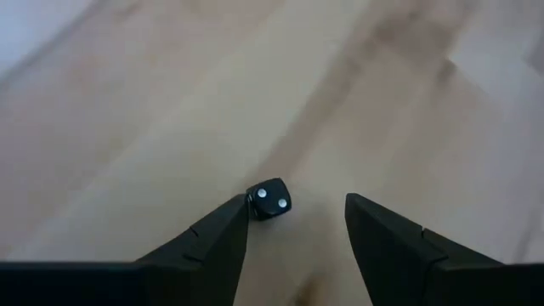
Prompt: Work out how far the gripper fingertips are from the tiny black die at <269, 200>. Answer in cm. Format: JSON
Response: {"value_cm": 1.3}

